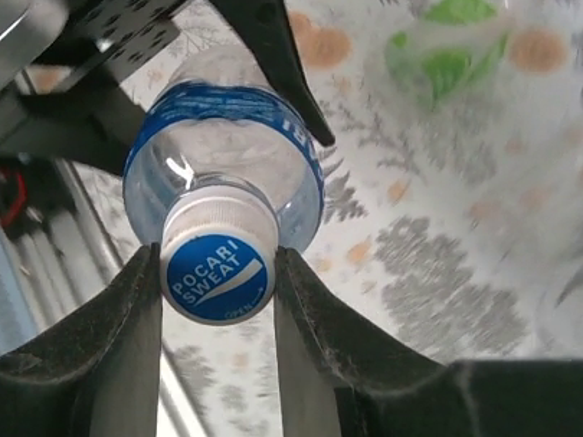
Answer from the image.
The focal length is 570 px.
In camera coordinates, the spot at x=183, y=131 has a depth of 16 centimeters.
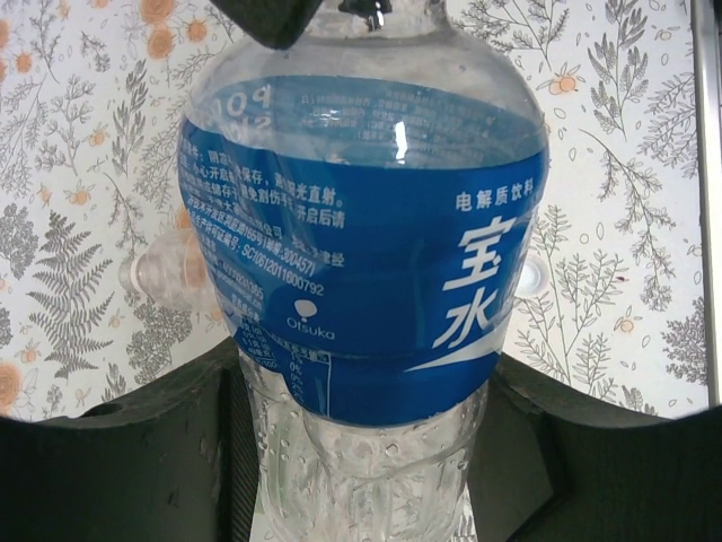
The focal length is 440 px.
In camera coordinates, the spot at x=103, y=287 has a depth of 40 centimeters.
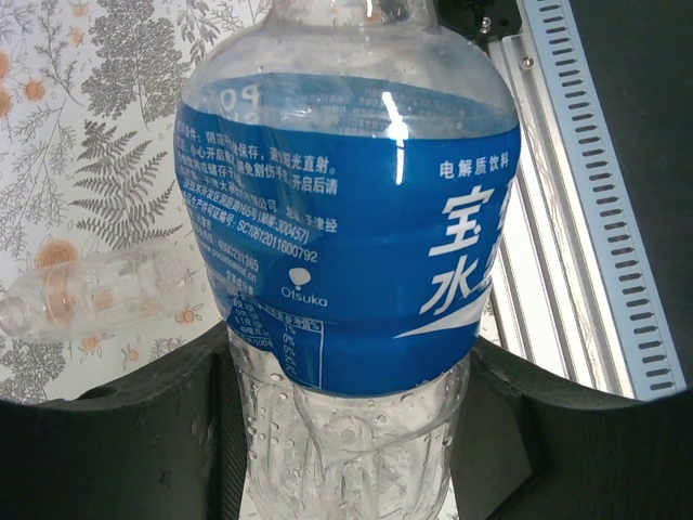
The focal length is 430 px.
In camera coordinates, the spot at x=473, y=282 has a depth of 7 centimeters.
